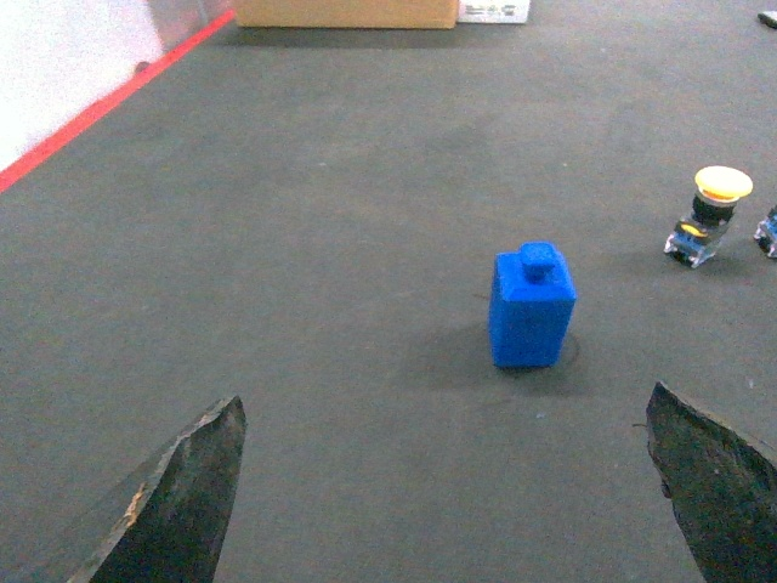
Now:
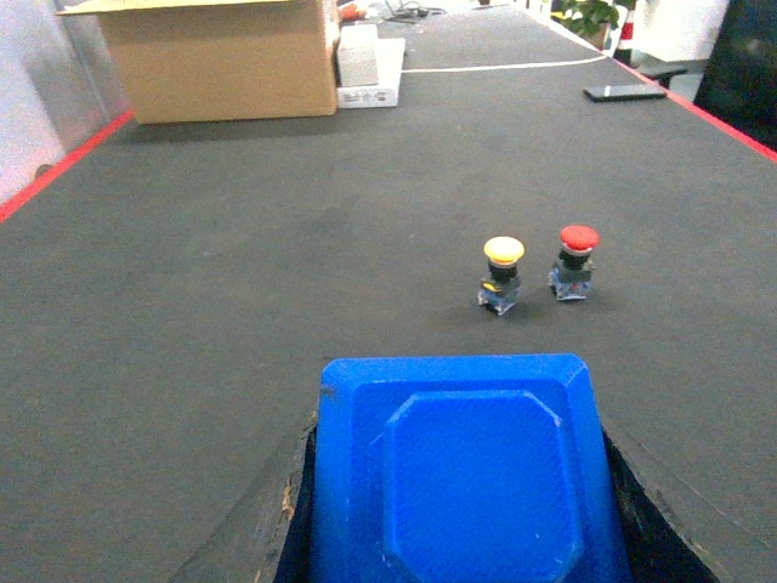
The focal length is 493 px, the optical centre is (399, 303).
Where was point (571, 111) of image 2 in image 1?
[745, 37]
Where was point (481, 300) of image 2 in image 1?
[668, 247]
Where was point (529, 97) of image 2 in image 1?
[688, 21]
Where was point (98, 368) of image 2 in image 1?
[210, 278]
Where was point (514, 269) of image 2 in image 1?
[731, 209]
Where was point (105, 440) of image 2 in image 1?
[221, 360]
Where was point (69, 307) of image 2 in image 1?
[176, 209]
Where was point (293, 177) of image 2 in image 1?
[414, 91]
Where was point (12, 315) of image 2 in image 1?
[116, 211]
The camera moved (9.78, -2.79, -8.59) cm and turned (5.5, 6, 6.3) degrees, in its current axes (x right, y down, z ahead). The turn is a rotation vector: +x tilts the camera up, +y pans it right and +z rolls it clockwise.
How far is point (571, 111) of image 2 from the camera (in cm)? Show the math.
In image 1: (745, 37)
Lens distortion: small
Without the rotation = (745, 37) rotated by (-5.5, -6, -6.3) degrees = (635, 79)
Parallax in x = 635 - 571 = 64 px
Pixels from centre = 635 - 399 = 236 px
Depth = (focal length × move right - pixels from centre × move ahead) / parallax = (493 × 9.78 - 236 × (-8.59)) / 64 = (4821.54 - (-2027.24)) / 64 = 6848.78 / 64 = 107.0 cm
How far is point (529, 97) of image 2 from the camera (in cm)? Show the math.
In image 1: (688, 21)
Lens distortion: small
Without the rotation = (688, 21) rotated by (-5.5, -6, -6.3) degrees = (584, 68)
Parallax in x = 584 - 529 = 55 px
Pixels from centre = 584 - 399 = 185 px
Depth = (focal length × move right - pixels from centre × move ahead) / parallax = (493 × 9.78 - 185 × (-8.59)) / 55 = (4821.54 - (-1589.15)) / 55 = 6410.69 / 55 = 116.6 cm
